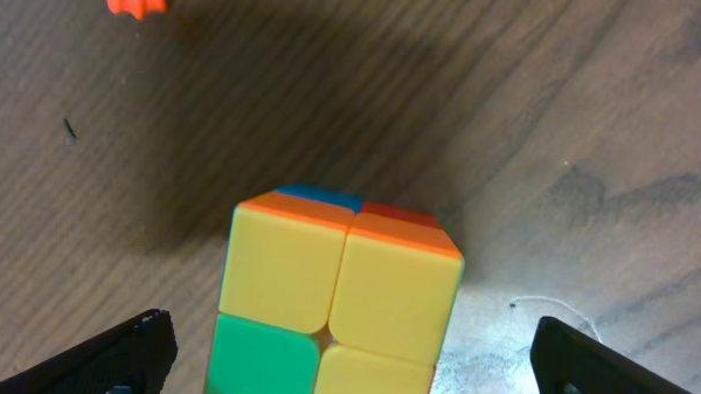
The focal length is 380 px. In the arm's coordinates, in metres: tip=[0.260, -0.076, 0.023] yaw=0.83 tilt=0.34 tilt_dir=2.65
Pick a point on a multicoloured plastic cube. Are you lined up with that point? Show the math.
Multicoloured plastic cube: pixel (345, 264)
Spot straight below the gripper: (347, 344)
Offset right in the picture ≈ 0.001 m
Offset up in the picture ≈ 0.024 m
Picture right, in the arm's axes = (cos(yaw), sin(yaw)) = (cos(0.83), sin(0.83)) = (0.675, 0.738)
Picture up, in the arm's axes = (-sin(yaw), cos(yaw)) = (-0.738, 0.675)
Move = offset right * picture right + offset up * picture up = 0.001 * (0.675, 0.738) + 0.024 * (-0.738, 0.675) = (-0.017, 0.017) m
Target = tip + move = (0.260, -0.076) + (-0.017, 0.017) = (0.243, -0.059) m
Distance to move = sqrt((-0.017)^2 + 0.017^2) = 0.024 m
Lined up (within 0.02 m)? 0.024 >= 0.02, so no
